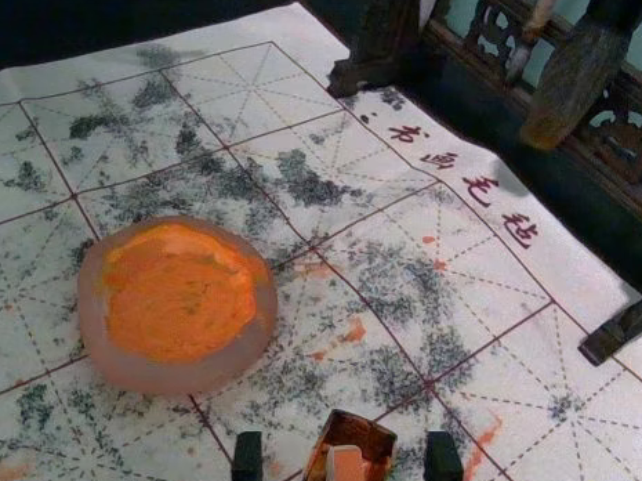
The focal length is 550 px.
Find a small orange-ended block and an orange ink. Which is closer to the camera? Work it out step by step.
Small orange-ended block: pixel (345, 480), depth ≈ 16.7 cm
Orange ink: pixel (180, 286), depth ≈ 26.6 cm
Comparison: 16.7 < 26.6
Closer: small orange-ended block
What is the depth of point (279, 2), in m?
0.476
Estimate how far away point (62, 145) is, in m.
0.333
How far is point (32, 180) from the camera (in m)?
0.314
